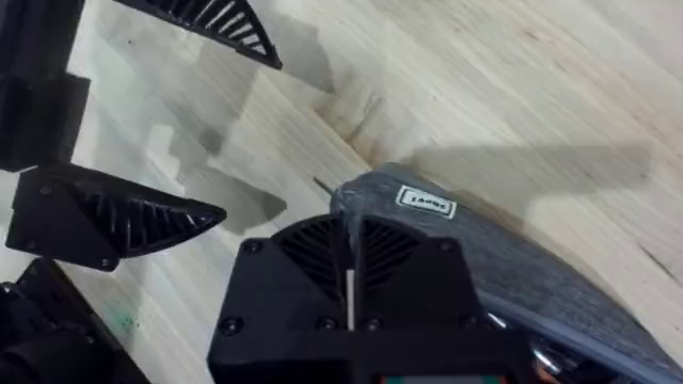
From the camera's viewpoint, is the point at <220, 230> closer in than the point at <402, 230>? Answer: no
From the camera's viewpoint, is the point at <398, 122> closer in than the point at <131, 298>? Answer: yes
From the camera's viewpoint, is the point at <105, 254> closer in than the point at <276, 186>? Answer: yes
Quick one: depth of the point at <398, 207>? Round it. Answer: Roughly 24 cm from the viewpoint.
